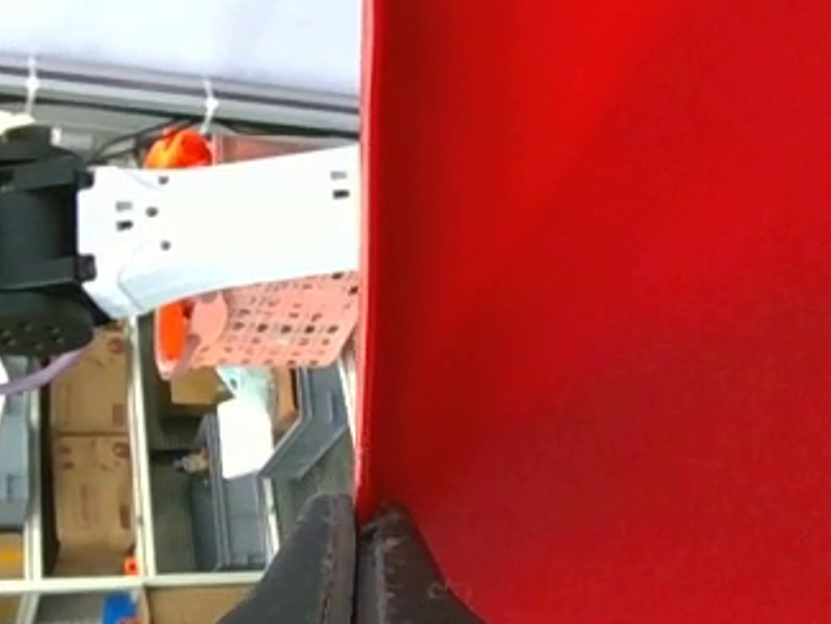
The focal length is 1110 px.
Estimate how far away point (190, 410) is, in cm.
471.1
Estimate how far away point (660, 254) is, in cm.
14.1
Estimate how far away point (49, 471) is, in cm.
439.8
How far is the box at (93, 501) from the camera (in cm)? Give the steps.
Actual size ≈ 45.8 cm
Edge pixels: (93, 436), (93, 548)
Size in the image = 548 - 436 = 112 px
Depth = focal length * actual size / size in the image = 1110 * 45.8 / 112 = 453.9 cm
